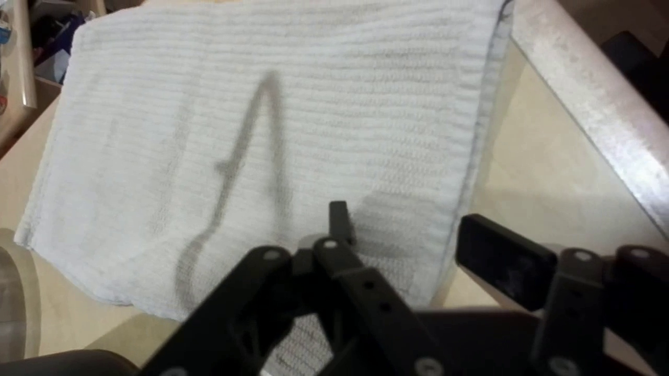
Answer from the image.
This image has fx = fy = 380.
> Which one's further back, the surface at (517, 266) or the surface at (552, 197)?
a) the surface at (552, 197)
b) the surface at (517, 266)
a
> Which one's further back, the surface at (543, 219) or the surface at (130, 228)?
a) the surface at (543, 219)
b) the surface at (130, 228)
b
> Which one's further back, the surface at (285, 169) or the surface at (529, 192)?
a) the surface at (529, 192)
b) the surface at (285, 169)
b
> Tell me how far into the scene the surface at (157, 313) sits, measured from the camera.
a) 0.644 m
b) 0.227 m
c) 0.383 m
b
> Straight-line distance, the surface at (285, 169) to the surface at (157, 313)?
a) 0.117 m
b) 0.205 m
a
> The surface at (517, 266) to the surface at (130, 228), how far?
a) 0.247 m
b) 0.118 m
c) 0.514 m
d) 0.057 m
a
